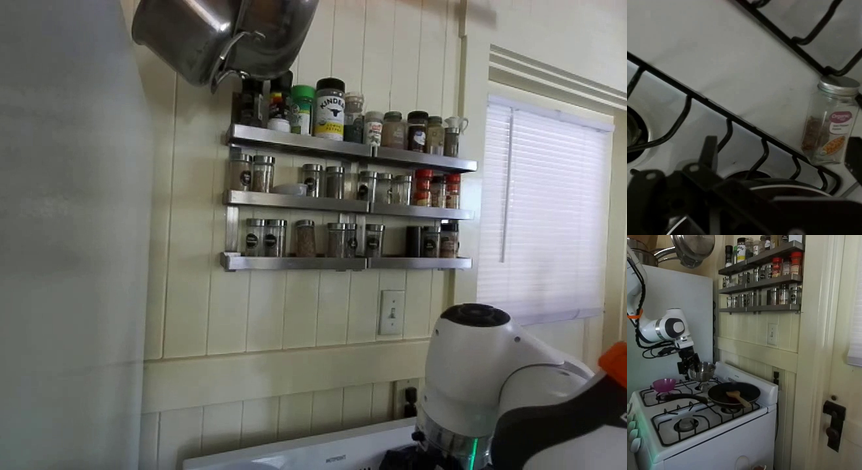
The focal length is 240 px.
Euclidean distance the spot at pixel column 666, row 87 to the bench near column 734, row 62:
3 inches
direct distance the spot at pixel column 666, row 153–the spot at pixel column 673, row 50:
6 inches
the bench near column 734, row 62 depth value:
10 inches
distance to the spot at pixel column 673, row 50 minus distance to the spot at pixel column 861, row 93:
-3 inches
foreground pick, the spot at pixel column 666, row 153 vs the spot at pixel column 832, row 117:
the spot at pixel column 832, row 117
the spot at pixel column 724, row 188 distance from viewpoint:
4 inches
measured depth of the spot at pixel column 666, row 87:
11 inches
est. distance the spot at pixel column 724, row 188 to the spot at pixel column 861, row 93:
12 inches
